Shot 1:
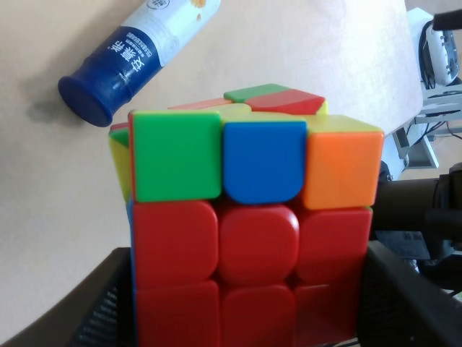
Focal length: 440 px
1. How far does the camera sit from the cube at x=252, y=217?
8.6 centimeters.
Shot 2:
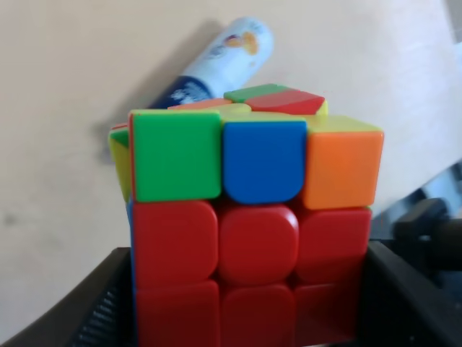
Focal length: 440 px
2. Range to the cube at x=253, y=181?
I'd estimate 8.4 centimeters.
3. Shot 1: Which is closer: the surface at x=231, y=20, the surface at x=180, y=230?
Closer: the surface at x=180, y=230
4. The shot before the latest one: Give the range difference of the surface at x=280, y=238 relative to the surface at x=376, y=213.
Just about -40.1 centimeters.
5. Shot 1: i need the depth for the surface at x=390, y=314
Roughly 8.3 centimeters.
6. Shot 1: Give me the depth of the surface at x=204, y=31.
45.8 centimeters.
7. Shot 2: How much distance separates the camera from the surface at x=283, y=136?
I'd estimate 8.3 centimeters.
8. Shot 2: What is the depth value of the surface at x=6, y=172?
Estimated at 32.4 centimeters.
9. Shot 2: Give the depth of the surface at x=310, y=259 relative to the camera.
That's 9.2 centimeters.
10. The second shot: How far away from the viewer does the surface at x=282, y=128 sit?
I'd say 8.3 centimeters.
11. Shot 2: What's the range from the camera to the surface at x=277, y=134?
8.2 centimeters.
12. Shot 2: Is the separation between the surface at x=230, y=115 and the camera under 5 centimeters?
No
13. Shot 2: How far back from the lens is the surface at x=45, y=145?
Its depth is about 34.1 centimeters.
